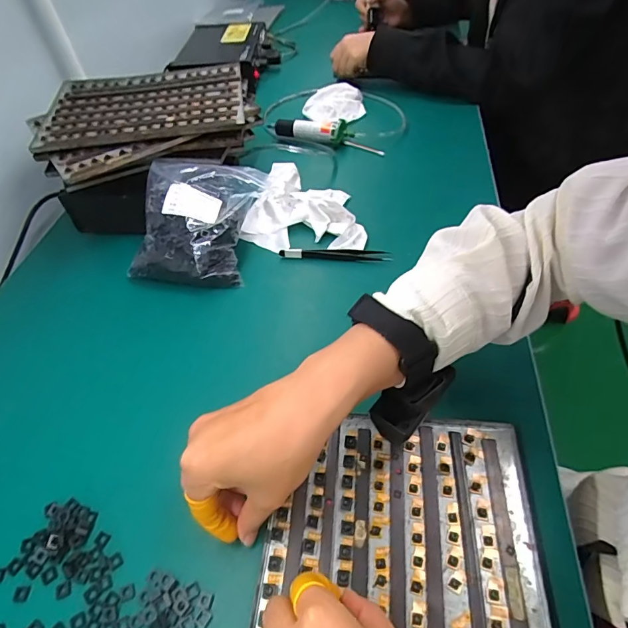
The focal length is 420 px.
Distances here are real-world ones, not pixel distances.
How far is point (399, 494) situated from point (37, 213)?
0.59 metres

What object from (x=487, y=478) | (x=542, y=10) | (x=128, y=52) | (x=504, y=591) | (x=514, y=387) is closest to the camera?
(x=504, y=591)

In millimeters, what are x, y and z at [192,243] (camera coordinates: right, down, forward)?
(-128, -74, 449)

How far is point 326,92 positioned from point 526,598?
28.00 inches

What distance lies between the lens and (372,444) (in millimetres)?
340

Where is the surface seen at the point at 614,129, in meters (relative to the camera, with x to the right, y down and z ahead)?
(0.653, -0.400, 0.923)

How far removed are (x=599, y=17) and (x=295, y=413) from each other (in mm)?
876

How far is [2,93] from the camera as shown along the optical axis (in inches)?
25.25

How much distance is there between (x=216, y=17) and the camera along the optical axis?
1.18 metres

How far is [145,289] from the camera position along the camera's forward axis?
475 mm

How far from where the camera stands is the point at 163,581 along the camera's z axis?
289mm

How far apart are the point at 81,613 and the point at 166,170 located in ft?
1.42

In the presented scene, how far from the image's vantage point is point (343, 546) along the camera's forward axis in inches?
11.51

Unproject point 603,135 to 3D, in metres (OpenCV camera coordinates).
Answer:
(0.631, -0.390, 0.926)

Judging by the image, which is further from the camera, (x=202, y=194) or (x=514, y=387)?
(x=202, y=194)

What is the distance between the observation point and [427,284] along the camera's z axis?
282 mm

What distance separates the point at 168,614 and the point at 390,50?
2.650ft

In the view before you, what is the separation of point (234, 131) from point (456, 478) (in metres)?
0.44

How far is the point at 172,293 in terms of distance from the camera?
46.7cm

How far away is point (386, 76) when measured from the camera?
2.472 ft

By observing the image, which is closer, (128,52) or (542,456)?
(542,456)

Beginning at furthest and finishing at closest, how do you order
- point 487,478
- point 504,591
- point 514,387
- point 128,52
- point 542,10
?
point 128,52
point 542,10
point 514,387
point 487,478
point 504,591
